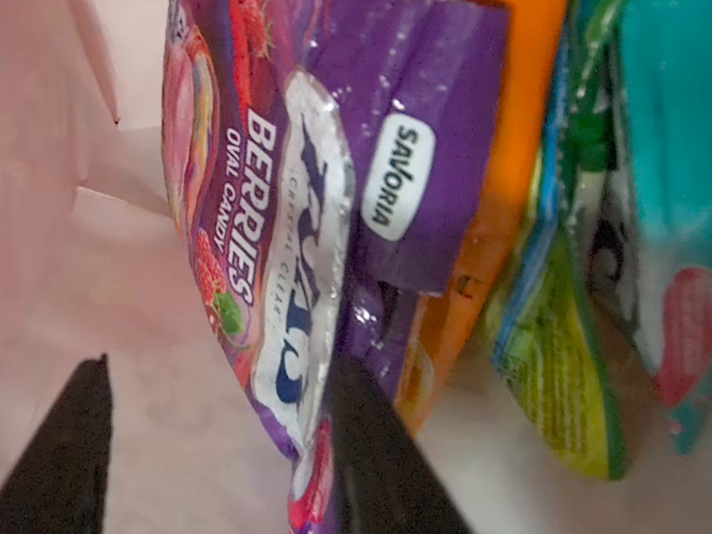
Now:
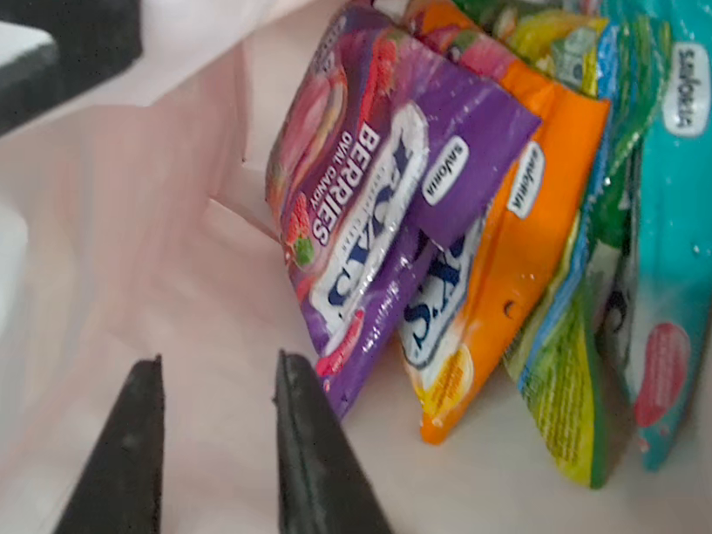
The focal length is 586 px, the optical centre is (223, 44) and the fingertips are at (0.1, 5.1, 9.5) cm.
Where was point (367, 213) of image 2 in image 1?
[292, 252]
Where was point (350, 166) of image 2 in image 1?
[251, 178]
